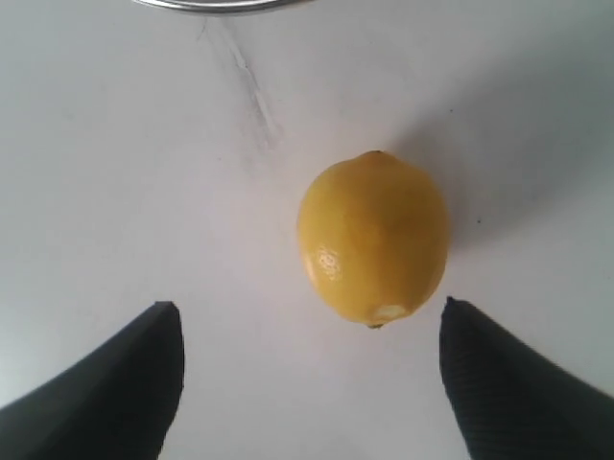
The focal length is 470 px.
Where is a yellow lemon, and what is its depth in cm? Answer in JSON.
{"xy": [373, 238], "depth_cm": 15.4}
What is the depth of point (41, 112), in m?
0.239
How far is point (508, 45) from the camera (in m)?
0.189
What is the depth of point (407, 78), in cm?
19.9
